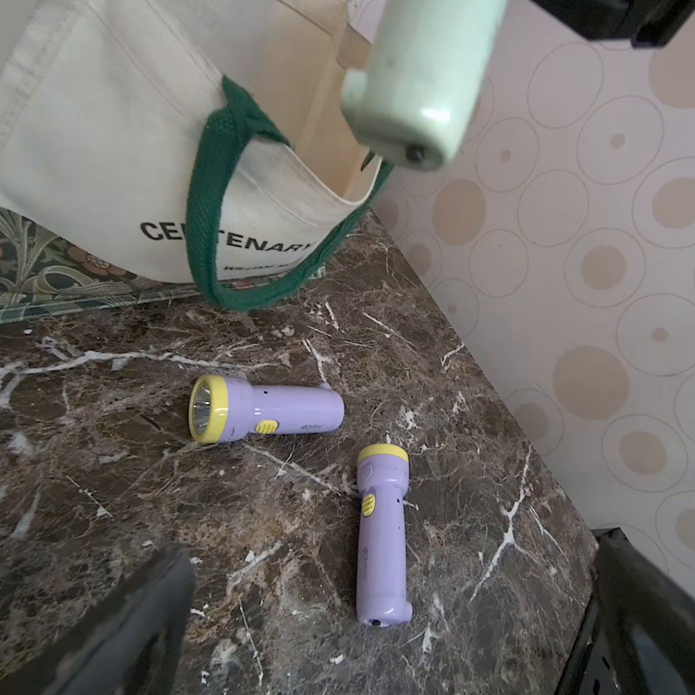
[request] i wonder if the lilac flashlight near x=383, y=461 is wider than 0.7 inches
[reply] Yes.
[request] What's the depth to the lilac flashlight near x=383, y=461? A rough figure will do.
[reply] 34 centimeters.
